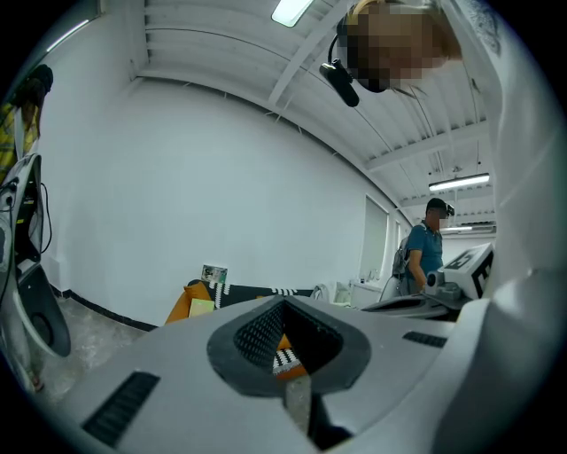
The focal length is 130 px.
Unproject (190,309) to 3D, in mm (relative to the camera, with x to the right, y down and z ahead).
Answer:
(-662, 565, 740)

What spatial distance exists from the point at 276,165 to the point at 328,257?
130.3cm

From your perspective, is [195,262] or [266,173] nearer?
[195,262]

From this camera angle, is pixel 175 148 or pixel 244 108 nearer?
pixel 175 148

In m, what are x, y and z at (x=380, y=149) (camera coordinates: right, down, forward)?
(1.590, -1.315, 1.740)

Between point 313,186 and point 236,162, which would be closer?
point 236,162

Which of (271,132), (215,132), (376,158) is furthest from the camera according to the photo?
(376,158)

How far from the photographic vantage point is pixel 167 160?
37.36 inches

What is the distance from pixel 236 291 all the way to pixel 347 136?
253.6cm

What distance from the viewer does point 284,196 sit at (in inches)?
57.60

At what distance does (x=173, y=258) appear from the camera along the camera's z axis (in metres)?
0.937

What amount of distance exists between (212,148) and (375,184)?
118.84 inches

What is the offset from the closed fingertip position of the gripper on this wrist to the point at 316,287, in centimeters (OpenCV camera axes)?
(36.7, 63.4, 134.8)

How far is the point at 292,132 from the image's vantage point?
1.622m

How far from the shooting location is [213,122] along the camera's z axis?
1.158m

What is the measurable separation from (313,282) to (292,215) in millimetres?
840

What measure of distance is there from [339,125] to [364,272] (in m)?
2.375

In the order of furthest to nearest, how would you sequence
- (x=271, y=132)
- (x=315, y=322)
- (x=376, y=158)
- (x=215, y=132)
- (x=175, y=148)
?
(x=376, y=158) → (x=271, y=132) → (x=215, y=132) → (x=175, y=148) → (x=315, y=322)

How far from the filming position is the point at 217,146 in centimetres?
117.5

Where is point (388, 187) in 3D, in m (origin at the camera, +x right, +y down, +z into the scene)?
(2.338, -0.927, 2.492)

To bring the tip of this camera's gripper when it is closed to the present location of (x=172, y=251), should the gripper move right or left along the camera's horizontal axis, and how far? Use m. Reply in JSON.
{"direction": "left", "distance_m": 0.967}

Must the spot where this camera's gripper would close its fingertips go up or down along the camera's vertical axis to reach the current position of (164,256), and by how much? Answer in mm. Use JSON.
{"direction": "down", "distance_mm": 186}

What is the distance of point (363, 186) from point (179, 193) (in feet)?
9.122

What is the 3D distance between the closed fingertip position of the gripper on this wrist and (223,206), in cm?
123.4

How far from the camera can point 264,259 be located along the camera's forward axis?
129.6 centimetres

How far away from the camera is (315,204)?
1.650 metres

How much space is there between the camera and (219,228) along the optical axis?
1138mm
